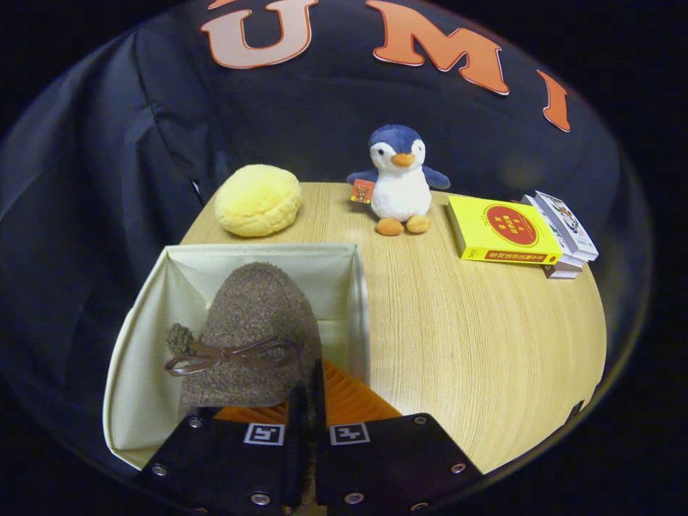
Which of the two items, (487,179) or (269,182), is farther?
(487,179)

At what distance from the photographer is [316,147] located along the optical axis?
60.1 centimetres

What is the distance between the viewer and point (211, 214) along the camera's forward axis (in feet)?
1.585

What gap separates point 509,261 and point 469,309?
170 millimetres

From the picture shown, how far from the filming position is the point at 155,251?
68.9cm

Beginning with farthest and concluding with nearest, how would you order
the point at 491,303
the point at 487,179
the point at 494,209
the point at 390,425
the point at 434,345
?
the point at 487,179
the point at 494,209
the point at 491,303
the point at 434,345
the point at 390,425

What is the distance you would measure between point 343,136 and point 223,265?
531 mm

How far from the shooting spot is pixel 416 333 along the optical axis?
0.315m

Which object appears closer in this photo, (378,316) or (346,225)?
(378,316)

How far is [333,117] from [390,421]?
2.171 feet

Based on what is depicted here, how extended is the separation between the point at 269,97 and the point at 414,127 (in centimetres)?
39.3

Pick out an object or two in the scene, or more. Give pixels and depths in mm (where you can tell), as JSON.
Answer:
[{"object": "ribbon bow", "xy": [229, 354]}, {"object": "open cream fabric storage box", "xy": [144, 358], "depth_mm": 143}]

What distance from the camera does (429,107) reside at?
43.5 centimetres

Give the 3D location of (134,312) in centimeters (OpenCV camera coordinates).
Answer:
(-19.2, 5.7, 14.8)

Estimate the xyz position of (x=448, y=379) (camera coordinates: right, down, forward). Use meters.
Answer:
(0.155, 0.188, 0.263)

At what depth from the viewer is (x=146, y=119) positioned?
407mm

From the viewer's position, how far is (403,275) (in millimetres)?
388

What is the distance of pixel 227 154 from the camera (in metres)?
0.656
